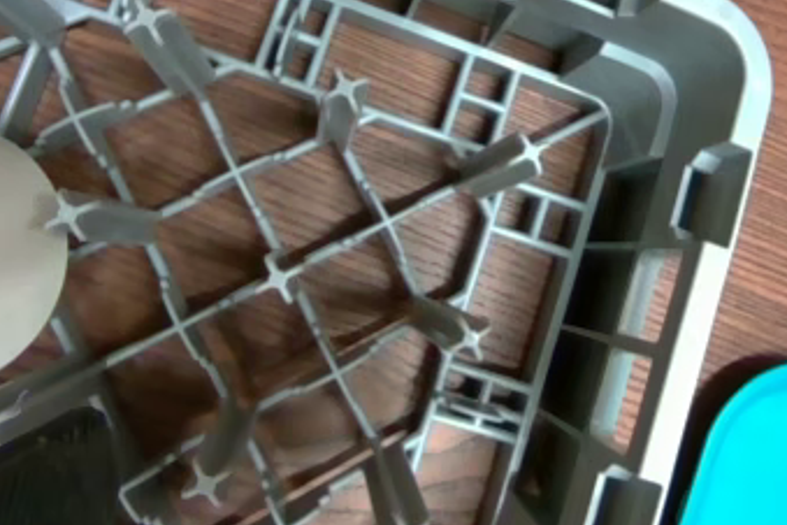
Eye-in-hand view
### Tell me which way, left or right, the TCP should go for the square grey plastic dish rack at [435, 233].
left

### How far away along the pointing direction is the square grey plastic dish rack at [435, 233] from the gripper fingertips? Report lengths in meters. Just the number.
0.180

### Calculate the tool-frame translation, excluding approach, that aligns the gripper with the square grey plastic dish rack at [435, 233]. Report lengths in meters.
left by 0.017, then down by 0.071

